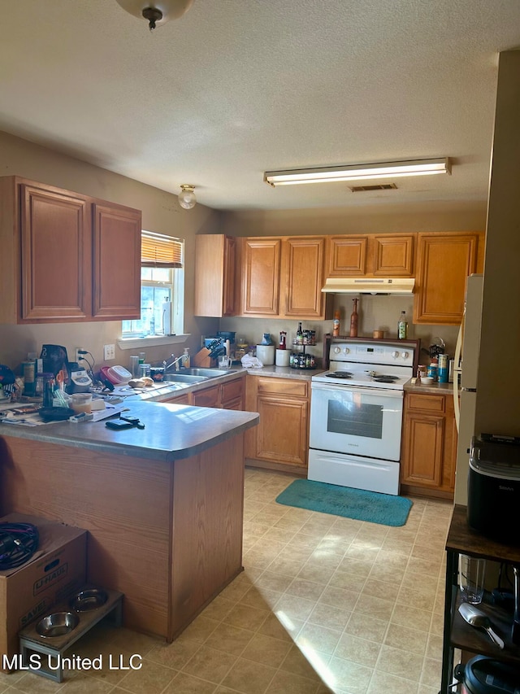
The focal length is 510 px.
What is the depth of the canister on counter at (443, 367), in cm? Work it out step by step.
Edges: (443, 354), (443, 383)
Real size ≈ 24.5 cm
Size in the image = 383 - 354 = 29 px
Distance = focal length · real size / size in the image = 510 · 24.5 / 29 = 430.9 cm
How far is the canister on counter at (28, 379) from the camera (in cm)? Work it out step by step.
Edges: (29, 360), (29, 396)
Real size ≈ 21.4 cm
Size in the image = 396 - 360 = 36 px
Distance = focal length · real size / size in the image = 510 · 21.4 / 36 = 303.2 cm
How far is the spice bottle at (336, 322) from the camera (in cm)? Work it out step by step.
Edges: (337, 310), (335, 337)
Real size ≈ 26.1 cm
Size in the image = √((337 - 335)² + (337 - 310)²) = 27 px
Distance = focal length · real size / size in the image = 510 · 26.1 / 27 = 493.0 cm
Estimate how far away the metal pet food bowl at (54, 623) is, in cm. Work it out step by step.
Edges: (35, 630), (79, 618)
Real size ≈ 18.9 cm
Size in the image = √((79 - 35)² + (630 - 618)²) = 46 px
Distance = focal length · real size / size in the image = 510 · 18.9 / 46 = 209.5 cm
